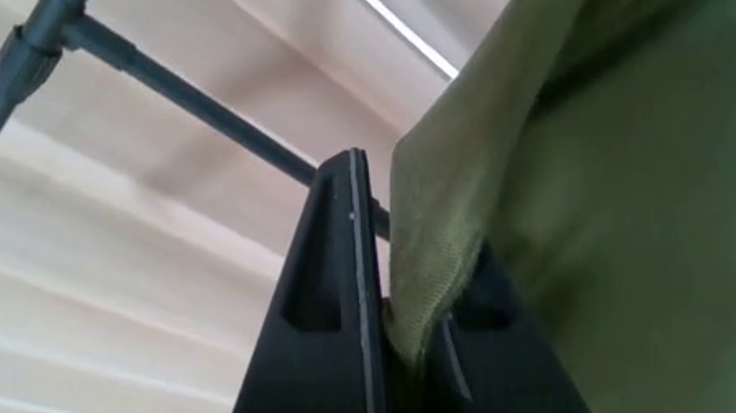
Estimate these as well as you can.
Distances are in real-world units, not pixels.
how far apart the point at (140, 410) and the point at (205, 241)
Answer:
0.403m
Is the gap between the camera and the point at (220, 22) smaller than 0.24m?
Answer:
No
Distance, the point at (195, 318) to the point at (246, 102)?
Answer:
0.388m
The point at (164, 323) from the point at (115, 326), distance?
Answer:
0.071m
Is the point at (164, 323) located more distant from the camera compared to the point at (246, 102)?
Answer:
Yes
Give me the depth of the point at (115, 326).
Answer:
0.791m
Check which of the point at (140, 410) and the point at (205, 241) is farther from the camera.
Answer:
The point at (140, 410)
What distance is the point at (195, 318) from the camera at?
Answer:
0.833m
